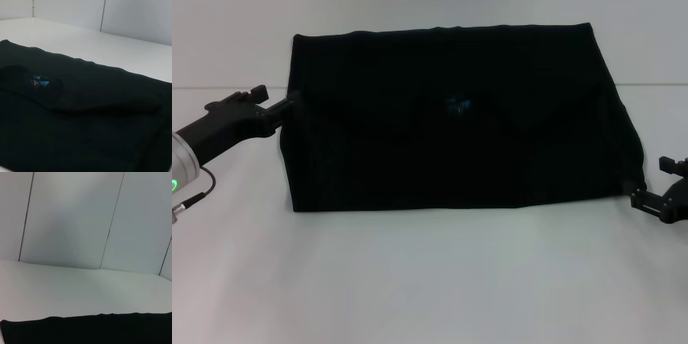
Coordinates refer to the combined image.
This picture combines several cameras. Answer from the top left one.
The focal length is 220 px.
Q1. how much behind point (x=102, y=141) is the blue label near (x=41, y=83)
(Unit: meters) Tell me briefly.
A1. The extra depth of the blue label near (x=41, y=83) over point (x=102, y=141) is 0.15 m.

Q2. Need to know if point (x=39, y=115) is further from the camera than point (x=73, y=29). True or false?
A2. False

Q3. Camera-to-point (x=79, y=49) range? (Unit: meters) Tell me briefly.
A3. Seen from the camera, point (x=79, y=49) lies at a depth of 0.69 m.

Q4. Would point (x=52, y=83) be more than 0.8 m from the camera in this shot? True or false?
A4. False

